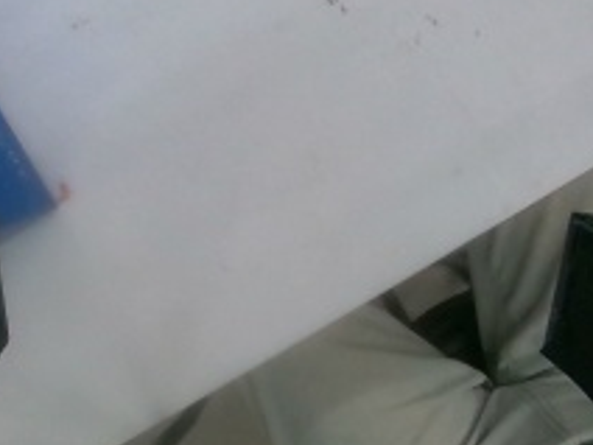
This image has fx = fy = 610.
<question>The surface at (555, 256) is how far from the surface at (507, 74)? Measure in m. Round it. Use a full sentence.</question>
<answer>A string stretched from the surface at (507, 74) to the surface at (555, 256) would measure 0.21 m.</answer>
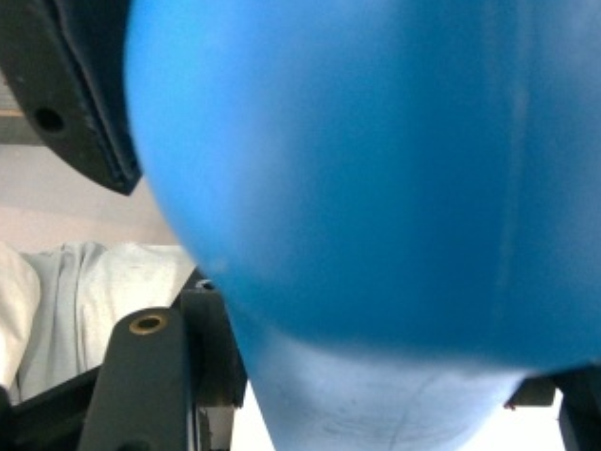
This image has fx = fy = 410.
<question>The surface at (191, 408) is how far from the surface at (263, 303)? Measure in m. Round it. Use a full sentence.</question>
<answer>A string stretched from the surface at (263, 303) to the surface at (191, 408) would measure 0.02 m.</answer>
